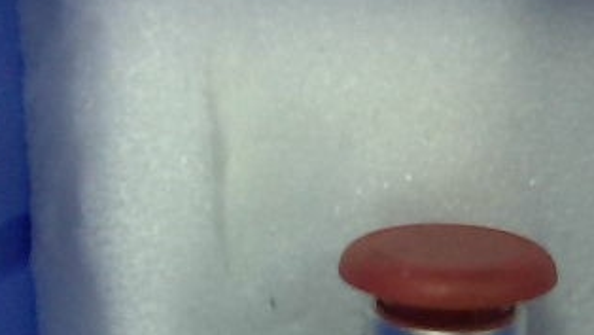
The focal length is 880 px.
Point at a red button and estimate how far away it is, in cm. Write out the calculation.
Pixel: (447, 277)
Endpoints: (341, 276), (555, 276)
Size in the image = 555 − 341 = 214 px
Real size ≈ 3.6 cm
Depth = focal length × real size / size in the image = 880 × 3.6 / 214 = 14.8 cm
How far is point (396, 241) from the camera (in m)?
0.155
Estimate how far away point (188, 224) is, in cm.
17.4
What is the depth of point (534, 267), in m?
0.147
